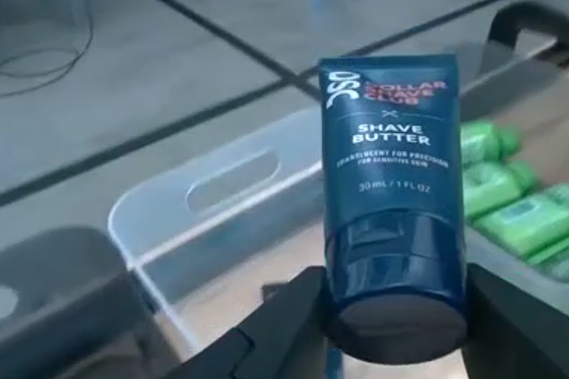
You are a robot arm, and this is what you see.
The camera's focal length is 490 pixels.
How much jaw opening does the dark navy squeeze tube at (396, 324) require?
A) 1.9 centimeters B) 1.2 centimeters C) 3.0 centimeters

C)

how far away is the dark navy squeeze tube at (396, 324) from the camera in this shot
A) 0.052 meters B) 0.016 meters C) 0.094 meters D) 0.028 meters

C)

